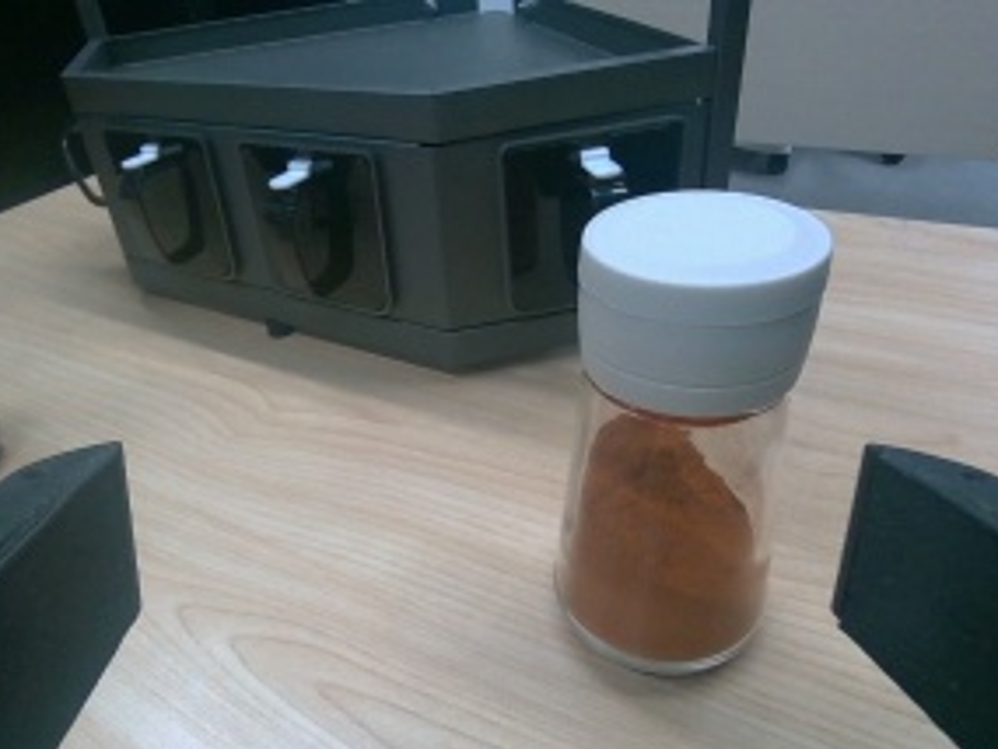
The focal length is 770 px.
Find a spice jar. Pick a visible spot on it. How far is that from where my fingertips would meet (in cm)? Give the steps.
Where the fingertips would meet: pixel (474, 466), depth ≈ 11.2 cm
Spice jar: pixel (702, 267), depth ≈ 16.2 cm
Ahead = object depth - fingertip depth = 16.2 - 11.2 = 5.0 cm
Right of the fingertips ≈ 5.2 cm
Down from the fingertips ≈ -3.9 cm
Total distance = √(ahead² + right² + down²) = √(5.0² + 5.2² + (-3.9)²) = 8.2 cm
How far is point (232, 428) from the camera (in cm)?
36.3
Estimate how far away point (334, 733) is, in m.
0.225
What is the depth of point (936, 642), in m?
0.081
